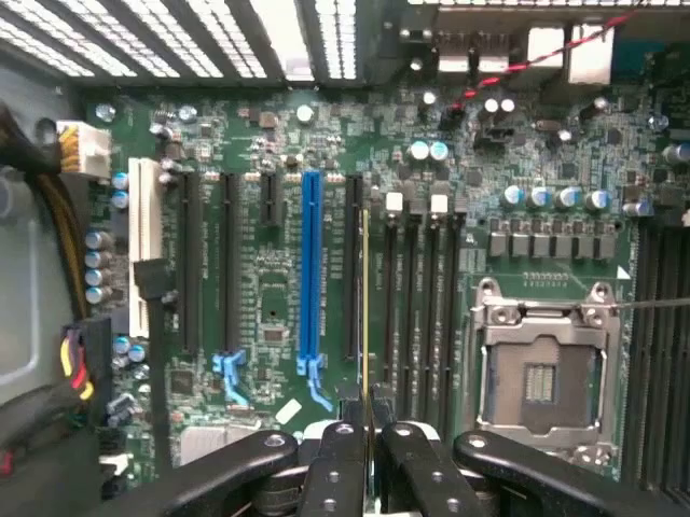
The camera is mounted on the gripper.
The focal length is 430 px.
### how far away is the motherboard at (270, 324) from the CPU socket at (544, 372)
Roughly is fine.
Between the CPU socket at (544, 372) and the motherboard at (270, 324), the distance is 14 cm.

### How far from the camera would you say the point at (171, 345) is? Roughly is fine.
The point at (171, 345) sits 22 cm from the camera.

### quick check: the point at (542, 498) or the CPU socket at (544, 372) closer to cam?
Looking at the point at (542, 498) and the CPU socket at (544, 372), what sits nearer the lens is the point at (542, 498).

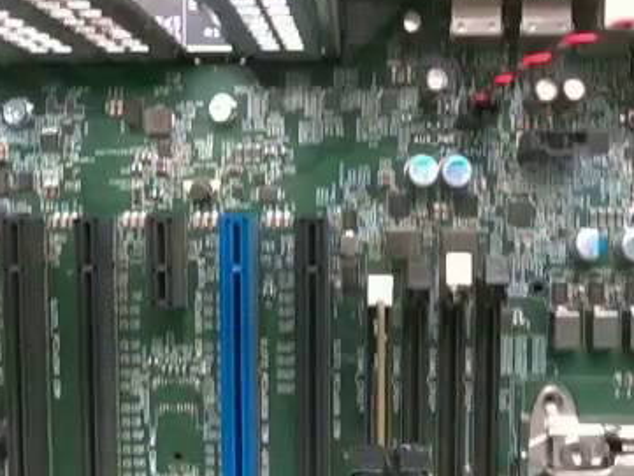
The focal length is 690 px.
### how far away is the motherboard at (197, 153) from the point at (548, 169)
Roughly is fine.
Between the point at (548, 169) and the motherboard at (197, 153), the distance is 10 cm.

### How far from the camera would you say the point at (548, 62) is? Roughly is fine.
The point at (548, 62) sits 19 cm from the camera.

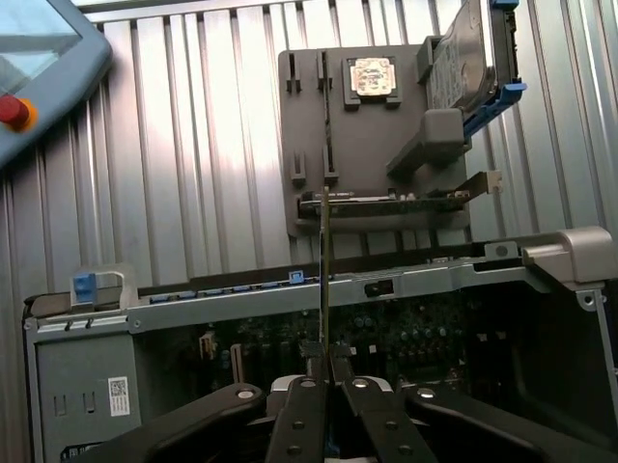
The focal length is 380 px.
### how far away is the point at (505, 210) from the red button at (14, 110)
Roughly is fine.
Between the red button at (14, 110) and the point at (505, 210), the distance is 54 cm.

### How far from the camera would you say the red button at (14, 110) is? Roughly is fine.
The red button at (14, 110) sits 38 cm from the camera.

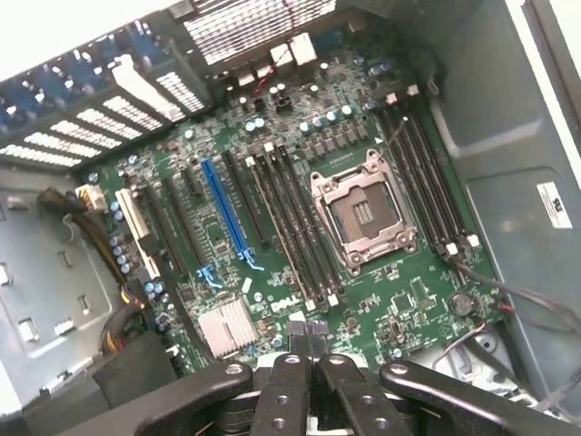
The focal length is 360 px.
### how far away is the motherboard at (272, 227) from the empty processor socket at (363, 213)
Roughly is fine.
Between the empty processor socket at (363, 213) and the motherboard at (272, 227), the distance is 8 cm.

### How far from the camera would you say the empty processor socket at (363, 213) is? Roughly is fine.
The empty processor socket at (363, 213) sits 33 cm from the camera.

